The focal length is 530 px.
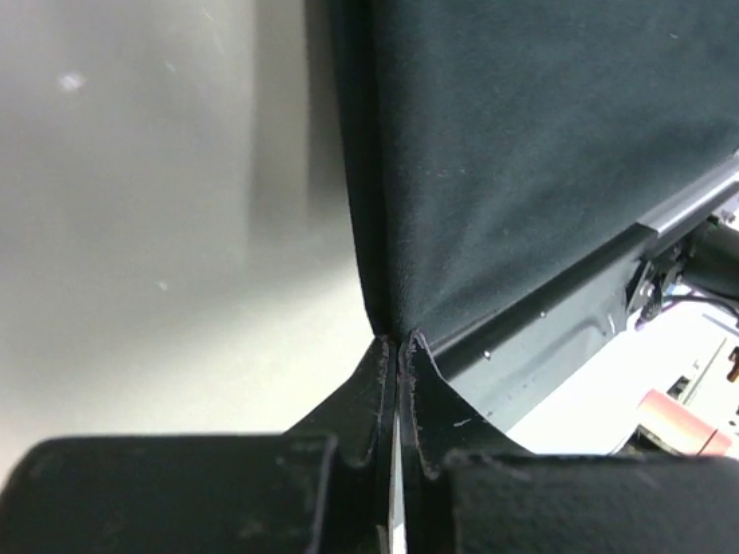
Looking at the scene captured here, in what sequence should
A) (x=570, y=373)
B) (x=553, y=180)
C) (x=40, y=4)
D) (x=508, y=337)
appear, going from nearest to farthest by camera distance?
(x=40, y=4), (x=553, y=180), (x=508, y=337), (x=570, y=373)

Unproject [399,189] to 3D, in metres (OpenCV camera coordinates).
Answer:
(0.008, -0.024, 0.147)

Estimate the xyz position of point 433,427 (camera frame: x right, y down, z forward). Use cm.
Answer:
(1.0, 2.3, 8.1)

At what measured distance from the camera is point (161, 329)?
13.8cm

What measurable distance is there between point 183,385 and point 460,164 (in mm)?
106

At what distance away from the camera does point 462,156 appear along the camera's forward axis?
0.520 ft

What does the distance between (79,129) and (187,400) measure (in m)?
0.087

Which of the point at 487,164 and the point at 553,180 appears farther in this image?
the point at 553,180

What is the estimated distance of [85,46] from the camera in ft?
0.306

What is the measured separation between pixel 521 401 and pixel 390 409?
0.312 meters

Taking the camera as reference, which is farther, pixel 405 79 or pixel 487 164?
pixel 487 164

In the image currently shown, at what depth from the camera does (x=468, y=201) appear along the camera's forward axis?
0.554 ft

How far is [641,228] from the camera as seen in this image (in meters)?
0.385

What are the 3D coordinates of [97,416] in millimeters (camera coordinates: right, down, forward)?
(-71, 36, 140)

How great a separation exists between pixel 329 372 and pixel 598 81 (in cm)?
15.0

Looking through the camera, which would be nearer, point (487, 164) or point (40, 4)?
point (40, 4)

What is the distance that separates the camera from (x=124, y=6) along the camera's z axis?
0.094m

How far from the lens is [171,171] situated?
11.6 cm

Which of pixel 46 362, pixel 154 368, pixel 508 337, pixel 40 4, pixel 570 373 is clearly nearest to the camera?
pixel 40 4

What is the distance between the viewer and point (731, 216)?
0.487 m

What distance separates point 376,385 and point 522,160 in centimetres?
11.3

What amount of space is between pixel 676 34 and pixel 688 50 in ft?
0.063

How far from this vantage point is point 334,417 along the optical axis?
86 millimetres
